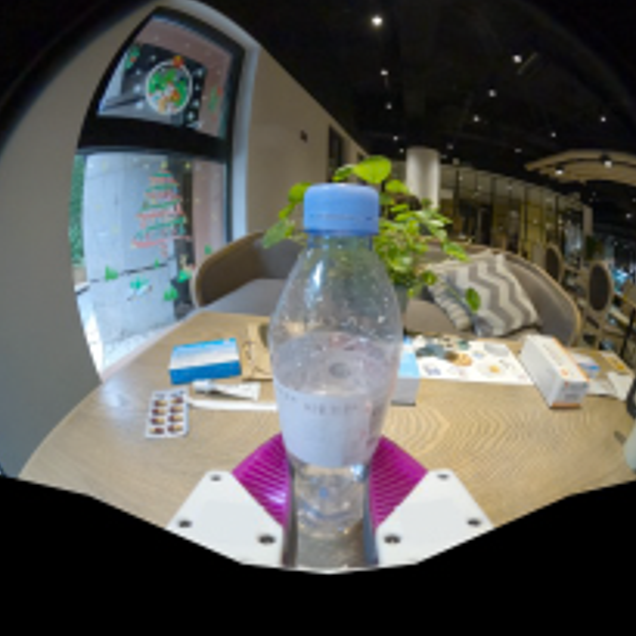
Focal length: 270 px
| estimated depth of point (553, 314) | 35.6 in |
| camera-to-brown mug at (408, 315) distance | can't see any brown mug |
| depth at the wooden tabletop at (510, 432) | 9.5 in |
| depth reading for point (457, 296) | 43.7 in |
